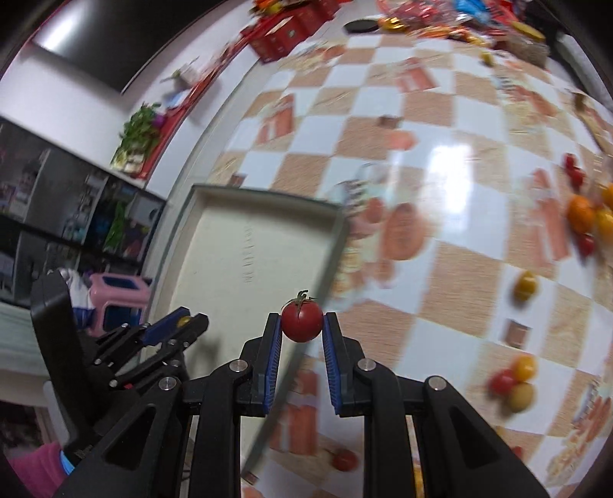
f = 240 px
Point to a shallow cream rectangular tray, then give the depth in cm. <245, 264>, 24.6 centimeters
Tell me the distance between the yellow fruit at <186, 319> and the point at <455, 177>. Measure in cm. 28.8
